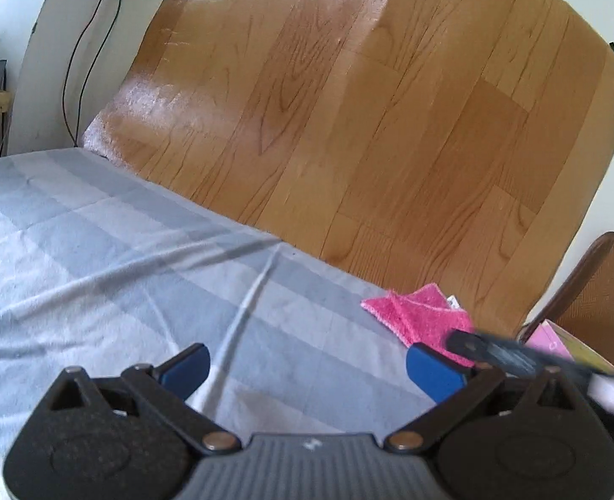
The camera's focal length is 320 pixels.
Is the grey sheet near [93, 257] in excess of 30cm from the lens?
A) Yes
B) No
B
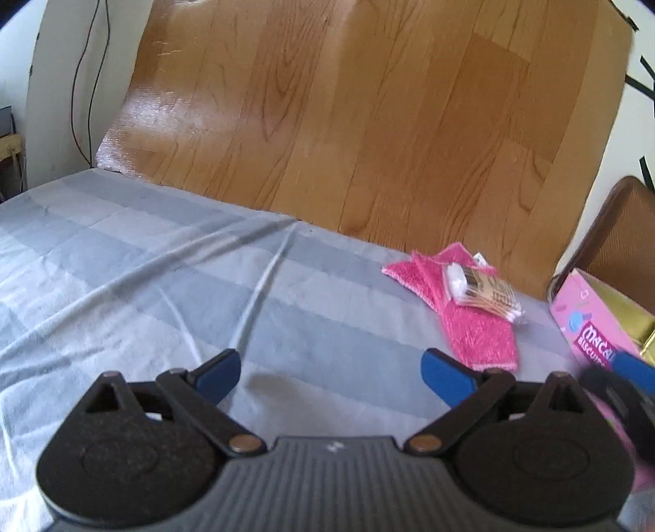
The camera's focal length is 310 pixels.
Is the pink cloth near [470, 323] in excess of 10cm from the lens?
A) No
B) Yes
B
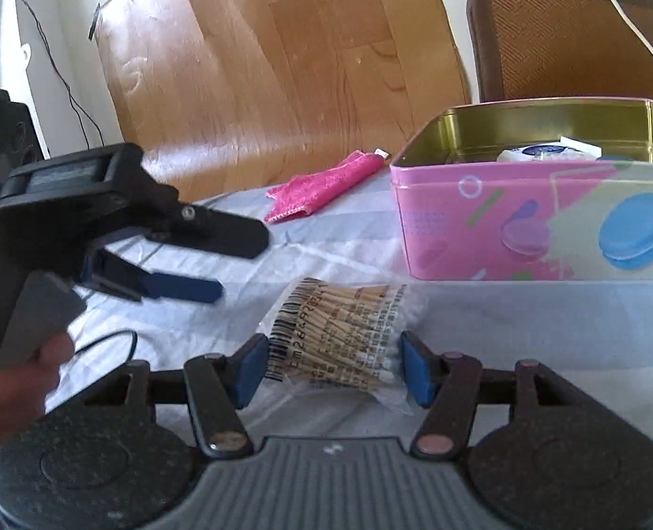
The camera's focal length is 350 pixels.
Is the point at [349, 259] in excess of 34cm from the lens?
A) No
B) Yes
A
